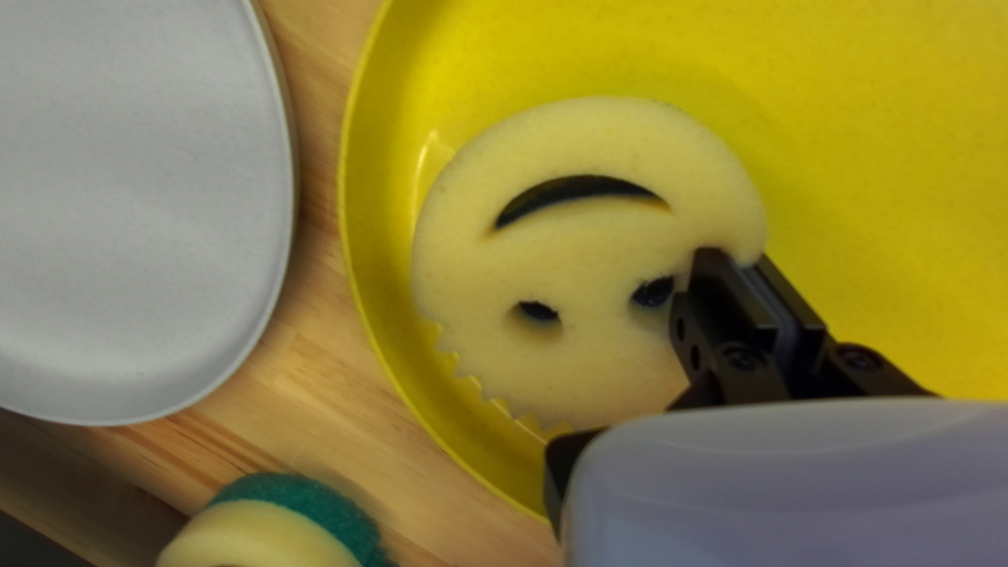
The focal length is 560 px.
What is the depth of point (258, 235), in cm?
21.7
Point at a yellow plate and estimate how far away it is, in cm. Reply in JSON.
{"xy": [882, 136], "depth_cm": 16.2}
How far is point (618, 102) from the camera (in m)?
0.137
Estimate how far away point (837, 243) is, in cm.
17.5
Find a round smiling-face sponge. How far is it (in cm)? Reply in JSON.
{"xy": [588, 253], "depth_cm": 15.2}
